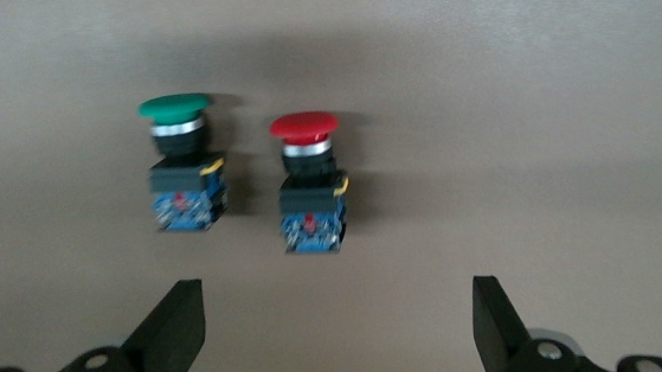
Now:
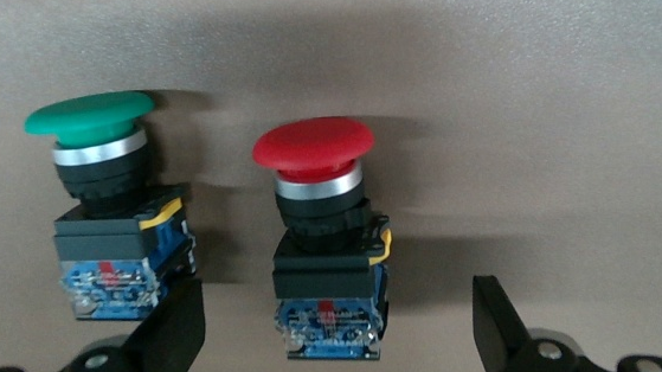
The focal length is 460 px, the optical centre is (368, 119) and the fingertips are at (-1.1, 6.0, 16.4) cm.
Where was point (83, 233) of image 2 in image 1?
[166, 176]
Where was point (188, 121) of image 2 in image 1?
[228, 113]
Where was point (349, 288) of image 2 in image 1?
[322, 207]
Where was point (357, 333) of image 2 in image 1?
[326, 234]
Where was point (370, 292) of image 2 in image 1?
[334, 209]
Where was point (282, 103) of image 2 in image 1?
[285, 103]
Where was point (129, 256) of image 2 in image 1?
[194, 189]
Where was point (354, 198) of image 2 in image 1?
[326, 156]
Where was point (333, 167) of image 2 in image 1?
[315, 137]
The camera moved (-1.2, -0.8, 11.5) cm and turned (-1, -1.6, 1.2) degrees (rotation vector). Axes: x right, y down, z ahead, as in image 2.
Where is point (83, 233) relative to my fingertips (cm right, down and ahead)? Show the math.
In image 1: (166, 176)
Lens distortion: small
With the camera's turn undone = (166, 176) rotated by (1, 1.6, -1.2) degrees = (183, 171)
Parallax in x = 183 - 83 = 100 px
Pixels from centre = 183 - 368 = -185 px
Depth = (focal length * move right - pixels from centre * move ahead) / parallax = (460 * (-1.2) - (-185) * 11.5) / 100 = (-552 - (-2127.5)) / 100 = 1575.5 / 100 = 15.8 cm
Right of the camera = (x - centre x) * depth / focal length = (83 - 368) * 15.8 / 460 = -9.8 cm
Down from the camera = (y - centre y) * depth / focal length = (233 - 119) * 15.8 / 460 = 3.9 cm
Offset = (right, down, depth) - fingertips = (-9.8, 3.9, 15.8) - (-1.1, 6.0, 16.4) = (-8.7, -2.1, -0.6) cm
Would closing now pinch that exact spot? no
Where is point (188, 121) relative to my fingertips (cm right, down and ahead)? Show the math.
In image 1: (228, 113)
Lens distortion: small
With the camera's turn undone = (228, 113) rotated by (1, 1.6, -1.2) degrees = (242, 108)
Parallax in x = 242 - 188 = 54 px
Pixels from centre = 242 - 368 = -126 px
Depth = (focal length * move right - pixels from centre * move ahead) / parallax = (460 * (-1.2) - (-126) * 11.5) / 54 = (-552 - (-1449)) / 54 = 897 / 54 = 16.6 cm
Right of the camera = (x - centre x) * depth / focal length = (188 - 368) * 16.6 / 460 = -6.5 cm
Down from the camera = (y - centre y) * depth / focal length = (121 - 119) * 16.6 / 460 = 0.1 cm
Offset = (right, down, depth) - fingertips = (-6.5, 0.1, 16.6) - (-1.1, 6.0, 16.4) = (-5.4, -5.9, 0.2) cm
Would closing now pinch that exact spot? no
